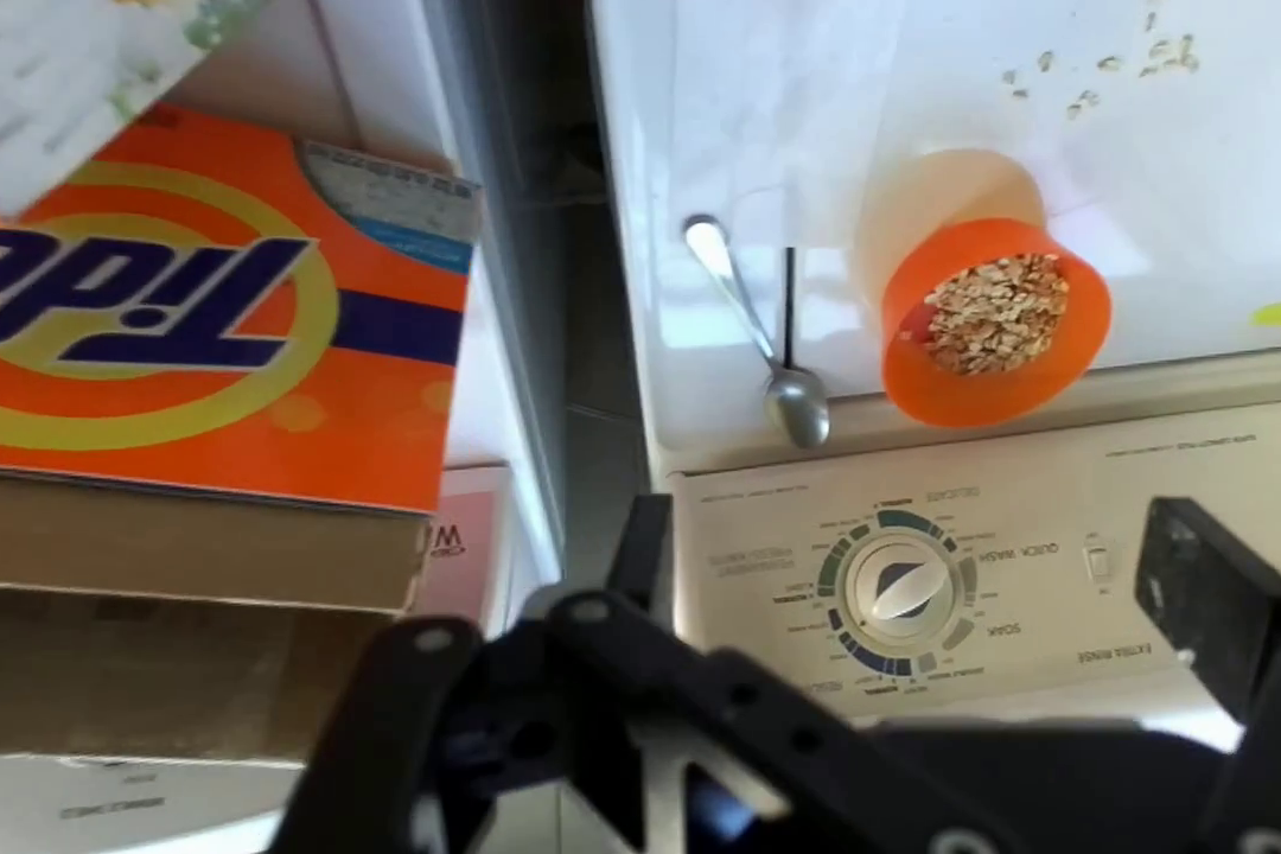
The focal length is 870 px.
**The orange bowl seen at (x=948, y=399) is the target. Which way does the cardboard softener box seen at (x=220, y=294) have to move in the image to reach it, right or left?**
Right

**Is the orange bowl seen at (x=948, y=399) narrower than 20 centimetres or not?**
Yes

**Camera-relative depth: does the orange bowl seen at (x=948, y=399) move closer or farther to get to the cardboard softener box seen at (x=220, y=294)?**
Closer

